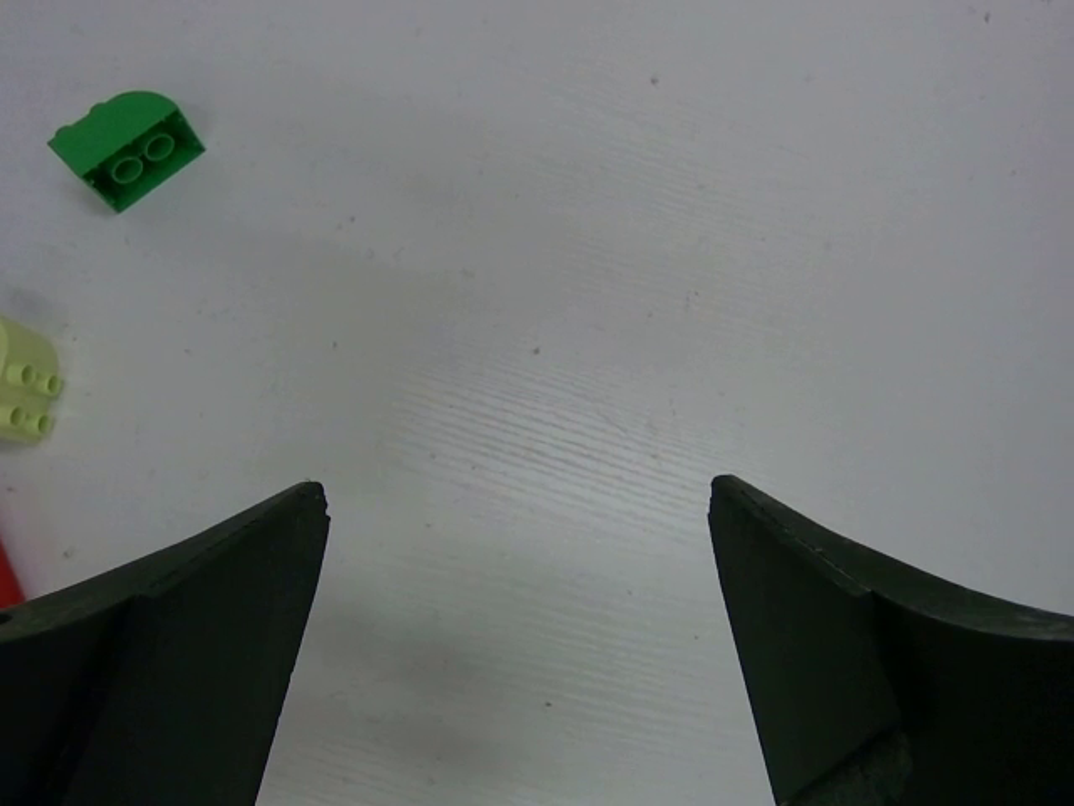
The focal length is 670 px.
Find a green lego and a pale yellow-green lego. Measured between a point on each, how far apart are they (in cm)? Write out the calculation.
Green lego: at (136, 138), depth ~ 26.1 cm
Pale yellow-green lego: at (31, 382), depth ~ 24.6 cm
Gap across the image ~ 10.2 cm
Depth gap = 26.1 - 24.6 = 1.5 cm
Distance = sqrt(gap across the image**2 + depth gap**2) = sqrt(10.2**2 + 1.5**2) = 10.3 cm
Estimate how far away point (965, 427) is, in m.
0.32
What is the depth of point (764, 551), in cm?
11.2
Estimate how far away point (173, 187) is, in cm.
28.8
